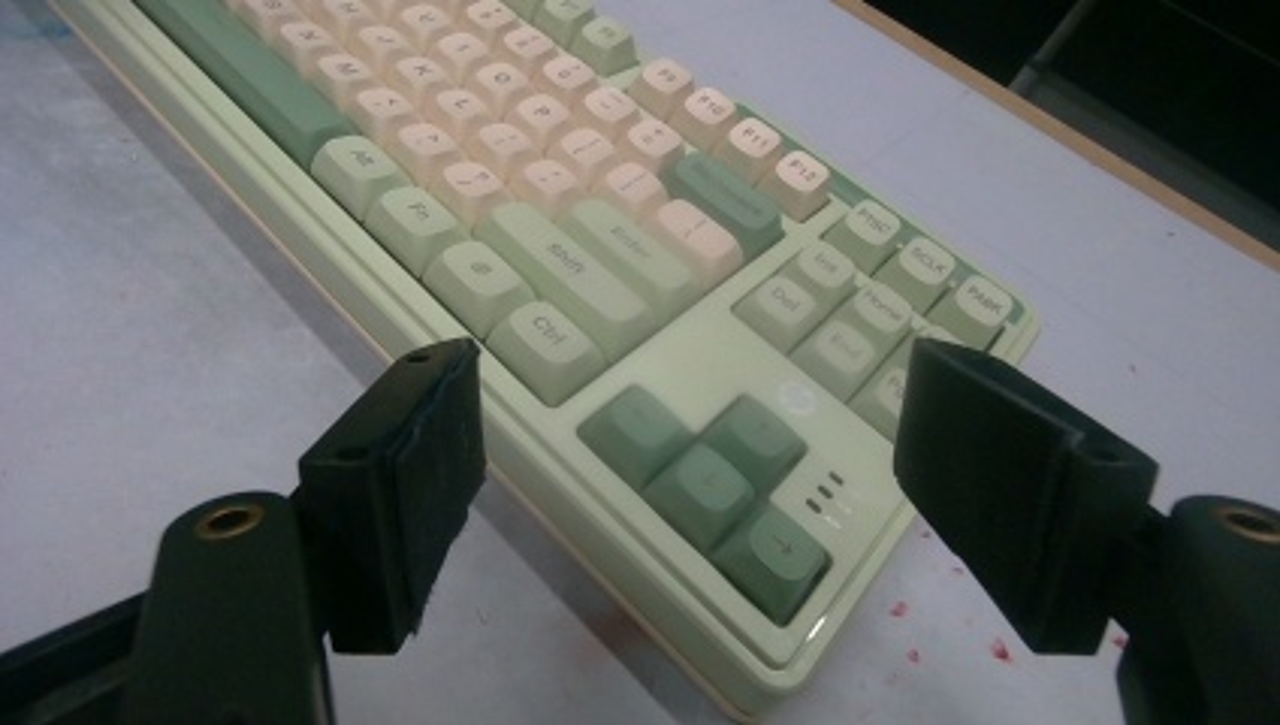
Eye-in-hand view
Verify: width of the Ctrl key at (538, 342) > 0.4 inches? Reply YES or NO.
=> YES
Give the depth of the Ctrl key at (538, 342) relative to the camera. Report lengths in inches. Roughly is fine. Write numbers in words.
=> Six inches
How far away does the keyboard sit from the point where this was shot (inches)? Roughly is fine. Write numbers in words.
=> Seven inches
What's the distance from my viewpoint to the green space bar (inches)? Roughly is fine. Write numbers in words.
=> Seven inches
